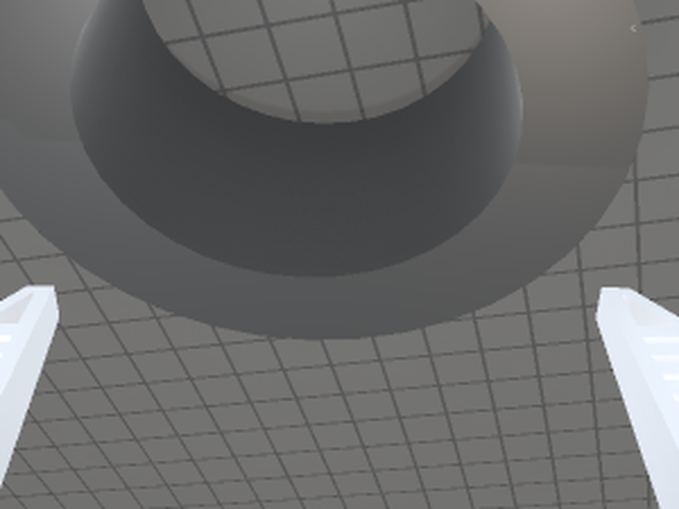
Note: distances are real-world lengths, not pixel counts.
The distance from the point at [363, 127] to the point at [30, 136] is 7.9 cm.
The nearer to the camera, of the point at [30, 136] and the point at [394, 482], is the point at [30, 136].
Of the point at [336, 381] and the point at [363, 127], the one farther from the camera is the point at [336, 381].
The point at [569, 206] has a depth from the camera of 16.3 cm.
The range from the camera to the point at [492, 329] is 26.6 cm.
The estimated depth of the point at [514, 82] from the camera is 15.9 cm.
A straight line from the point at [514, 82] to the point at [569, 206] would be 2.4 cm long.
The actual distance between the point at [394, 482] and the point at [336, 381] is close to 6.1 cm.
